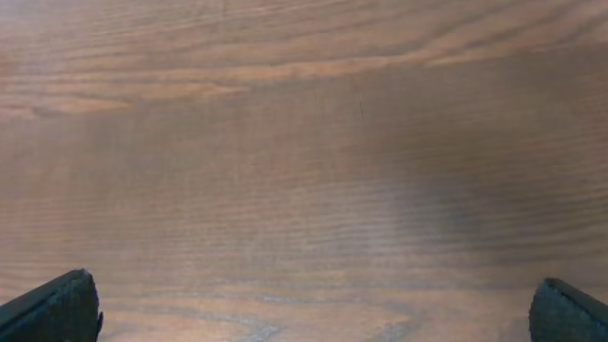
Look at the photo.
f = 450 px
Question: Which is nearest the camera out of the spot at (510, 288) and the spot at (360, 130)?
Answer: From the camera's viewpoint, the closer of the spot at (510, 288) and the spot at (360, 130) is the spot at (510, 288).

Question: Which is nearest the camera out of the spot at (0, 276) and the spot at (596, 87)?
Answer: From the camera's viewpoint, the closer of the spot at (0, 276) and the spot at (596, 87) is the spot at (596, 87).

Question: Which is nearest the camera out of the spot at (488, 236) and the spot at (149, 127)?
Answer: From the camera's viewpoint, the closer of the spot at (488, 236) and the spot at (149, 127) is the spot at (488, 236).

